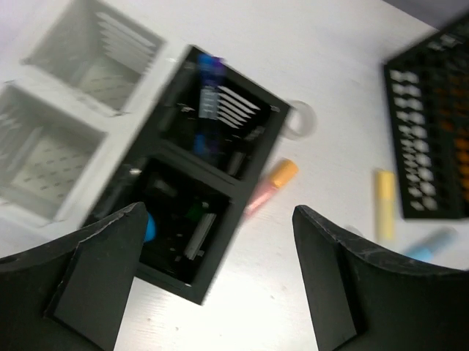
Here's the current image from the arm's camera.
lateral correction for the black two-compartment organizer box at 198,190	left
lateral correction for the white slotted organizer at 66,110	left
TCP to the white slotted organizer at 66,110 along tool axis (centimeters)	8.9
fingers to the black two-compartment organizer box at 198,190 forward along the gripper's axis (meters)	0.073
